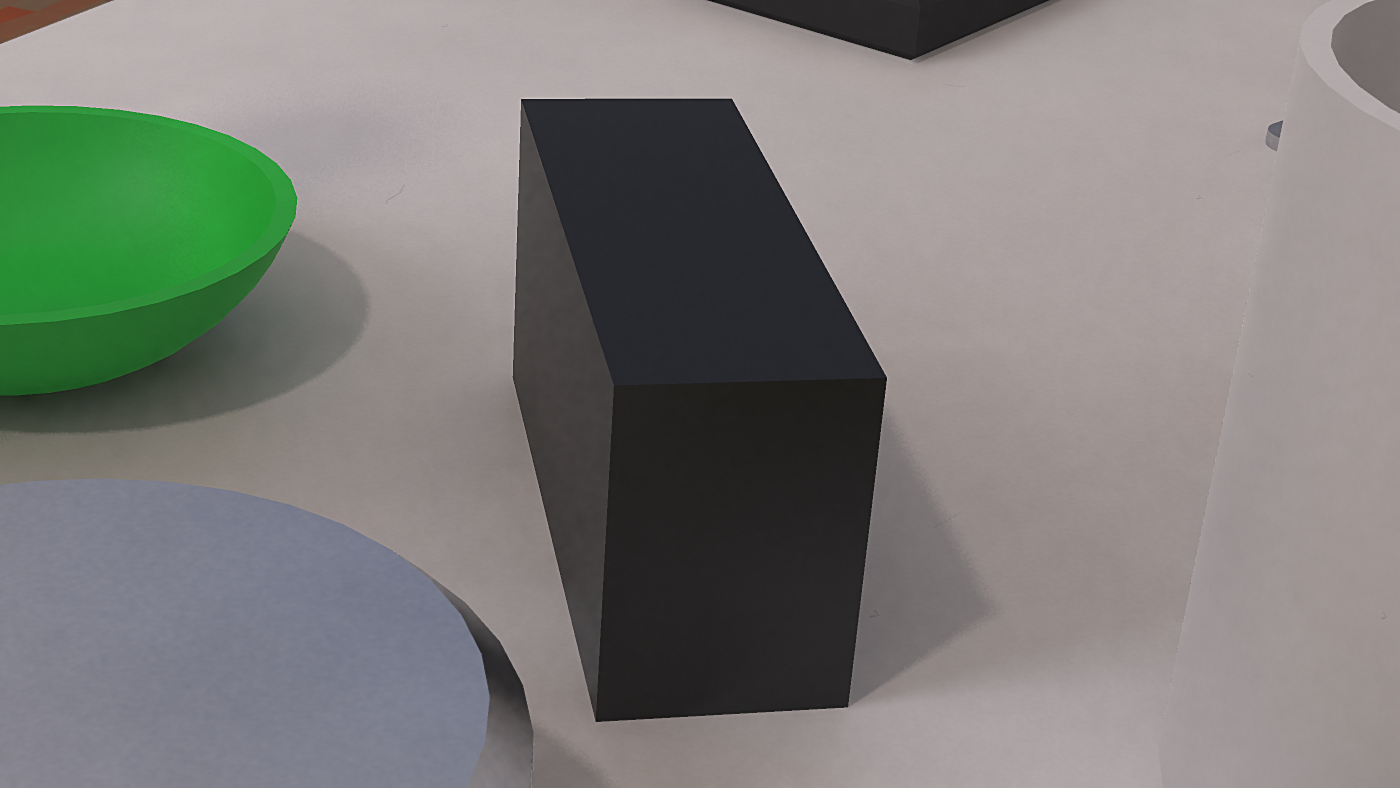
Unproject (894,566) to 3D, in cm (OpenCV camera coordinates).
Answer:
(2.5, 2.2, 28.8)

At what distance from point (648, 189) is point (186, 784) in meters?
0.12

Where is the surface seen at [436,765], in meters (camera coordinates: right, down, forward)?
(-0.022, 0.031, 0.188)

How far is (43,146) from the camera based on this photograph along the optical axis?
0.35 metres

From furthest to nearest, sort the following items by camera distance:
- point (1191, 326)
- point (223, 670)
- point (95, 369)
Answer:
1. point (1191, 326)
2. point (95, 369)
3. point (223, 670)

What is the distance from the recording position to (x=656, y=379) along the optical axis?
235 millimetres

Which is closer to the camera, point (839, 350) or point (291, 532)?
point (291, 532)

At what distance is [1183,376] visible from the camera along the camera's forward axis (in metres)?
0.34

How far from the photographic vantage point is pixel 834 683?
0.844ft

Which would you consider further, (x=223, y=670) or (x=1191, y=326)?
(x=1191, y=326)

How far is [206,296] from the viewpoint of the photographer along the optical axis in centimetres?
30.0

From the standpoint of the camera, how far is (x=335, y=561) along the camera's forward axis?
21.5 cm

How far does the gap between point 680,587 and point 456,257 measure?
0.13 metres

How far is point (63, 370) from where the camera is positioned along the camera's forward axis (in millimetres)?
297

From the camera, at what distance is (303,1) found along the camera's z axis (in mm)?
474

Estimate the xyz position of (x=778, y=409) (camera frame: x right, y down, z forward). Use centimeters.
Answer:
(0.8, 0.2, 23.8)

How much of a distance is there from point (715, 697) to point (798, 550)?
2.1 centimetres

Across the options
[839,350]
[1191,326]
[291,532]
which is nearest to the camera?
[291,532]

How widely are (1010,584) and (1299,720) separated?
2.66 inches

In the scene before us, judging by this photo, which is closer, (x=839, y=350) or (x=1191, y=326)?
(x=839, y=350)

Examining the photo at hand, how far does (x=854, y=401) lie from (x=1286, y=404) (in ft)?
0.15

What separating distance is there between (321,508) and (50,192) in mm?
92

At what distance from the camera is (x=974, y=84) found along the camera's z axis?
45.5cm
